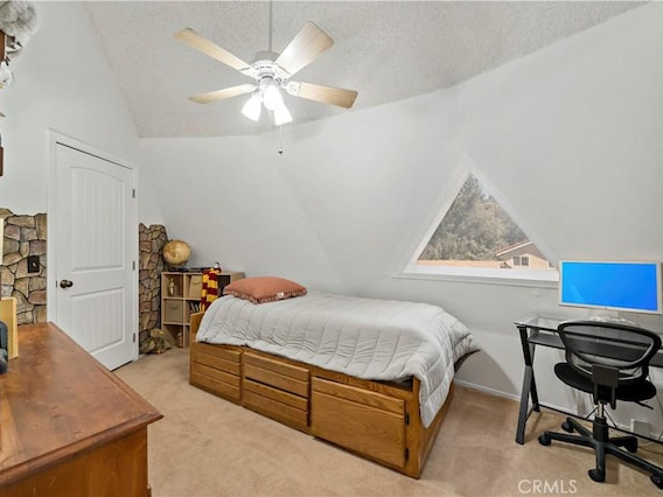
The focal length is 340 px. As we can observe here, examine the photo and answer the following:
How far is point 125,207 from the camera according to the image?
3564 mm

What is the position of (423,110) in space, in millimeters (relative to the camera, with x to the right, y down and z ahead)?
(665, -1001, 2476)

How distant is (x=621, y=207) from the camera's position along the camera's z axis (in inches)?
83.9

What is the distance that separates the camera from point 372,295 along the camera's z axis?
11.7ft

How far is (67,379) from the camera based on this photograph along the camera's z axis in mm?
1071

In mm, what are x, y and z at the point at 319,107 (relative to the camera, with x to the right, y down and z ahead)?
(-100, -1160, 2827)

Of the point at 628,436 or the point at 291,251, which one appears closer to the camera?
the point at 628,436

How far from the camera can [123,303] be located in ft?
11.7

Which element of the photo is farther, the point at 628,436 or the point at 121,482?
the point at 628,436

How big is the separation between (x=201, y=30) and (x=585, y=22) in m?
2.39

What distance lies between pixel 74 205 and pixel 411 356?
3051 millimetres

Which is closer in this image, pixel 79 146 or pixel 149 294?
pixel 79 146

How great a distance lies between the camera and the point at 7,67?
0.93 meters

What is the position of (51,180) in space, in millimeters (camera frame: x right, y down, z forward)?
(-2259, -551, 2784)

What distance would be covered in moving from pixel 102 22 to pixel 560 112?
11.5ft

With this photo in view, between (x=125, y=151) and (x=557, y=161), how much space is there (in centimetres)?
383

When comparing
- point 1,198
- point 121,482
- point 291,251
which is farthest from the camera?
point 291,251

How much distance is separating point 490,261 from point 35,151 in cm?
387

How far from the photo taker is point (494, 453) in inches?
83.1

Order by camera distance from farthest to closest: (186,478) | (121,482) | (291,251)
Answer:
(291,251), (186,478), (121,482)

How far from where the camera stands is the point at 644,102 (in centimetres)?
182

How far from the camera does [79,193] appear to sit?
3043 mm

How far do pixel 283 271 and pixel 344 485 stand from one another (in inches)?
102
